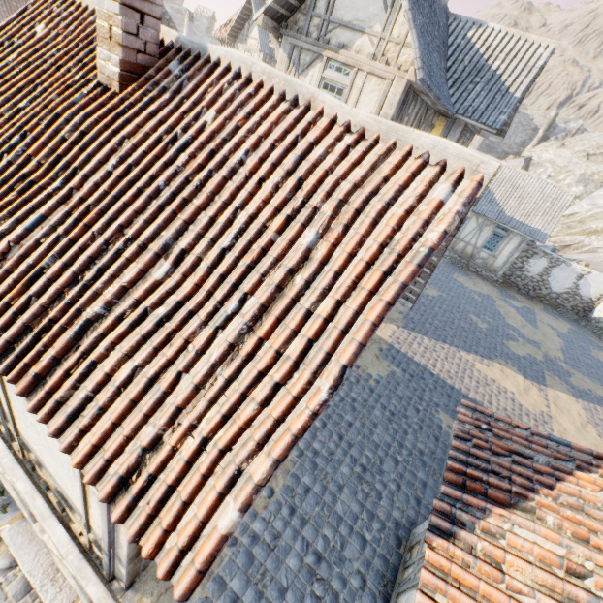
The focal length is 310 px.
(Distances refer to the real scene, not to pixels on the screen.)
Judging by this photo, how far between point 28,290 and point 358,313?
11.2 feet

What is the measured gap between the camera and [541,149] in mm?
42974

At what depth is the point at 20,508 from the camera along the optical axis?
435 centimetres

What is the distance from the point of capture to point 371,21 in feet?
25.4

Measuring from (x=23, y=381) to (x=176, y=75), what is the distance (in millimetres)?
3989

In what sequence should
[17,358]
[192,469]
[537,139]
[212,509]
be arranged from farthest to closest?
[537,139] → [17,358] → [192,469] → [212,509]

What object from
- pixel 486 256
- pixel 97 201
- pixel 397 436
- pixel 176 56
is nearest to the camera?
pixel 97 201

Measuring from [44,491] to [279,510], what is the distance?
370 cm

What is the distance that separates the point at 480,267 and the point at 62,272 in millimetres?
23089

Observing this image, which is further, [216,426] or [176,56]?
[176,56]

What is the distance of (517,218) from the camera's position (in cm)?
1911

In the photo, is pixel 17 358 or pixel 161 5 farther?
pixel 161 5

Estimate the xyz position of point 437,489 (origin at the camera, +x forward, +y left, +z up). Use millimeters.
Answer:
(6937, -3061, -4210)

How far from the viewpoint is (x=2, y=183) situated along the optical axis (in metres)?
3.87

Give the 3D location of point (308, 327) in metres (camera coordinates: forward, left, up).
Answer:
(2.71, -0.07, -0.23)

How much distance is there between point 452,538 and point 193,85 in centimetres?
584

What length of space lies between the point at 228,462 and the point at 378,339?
902 centimetres

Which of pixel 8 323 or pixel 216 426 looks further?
pixel 8 323

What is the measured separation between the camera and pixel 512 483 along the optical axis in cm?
353

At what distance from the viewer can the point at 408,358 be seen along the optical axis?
1055 centimetres

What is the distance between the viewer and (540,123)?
1710 inches

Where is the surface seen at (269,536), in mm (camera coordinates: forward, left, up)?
(5200, 537, -3931)

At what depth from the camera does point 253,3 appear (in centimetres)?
2175
